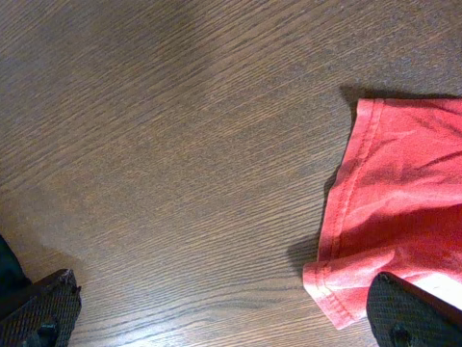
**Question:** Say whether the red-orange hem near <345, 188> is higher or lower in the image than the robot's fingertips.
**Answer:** higher

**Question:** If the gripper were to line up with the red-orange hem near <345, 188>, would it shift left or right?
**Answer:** right

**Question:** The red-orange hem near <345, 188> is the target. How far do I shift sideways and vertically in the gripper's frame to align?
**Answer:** right: 0.081 metres and down: 0.025 metres

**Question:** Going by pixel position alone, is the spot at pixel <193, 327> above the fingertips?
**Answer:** no

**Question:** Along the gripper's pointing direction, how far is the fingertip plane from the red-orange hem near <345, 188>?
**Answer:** roughly 0.114 metres

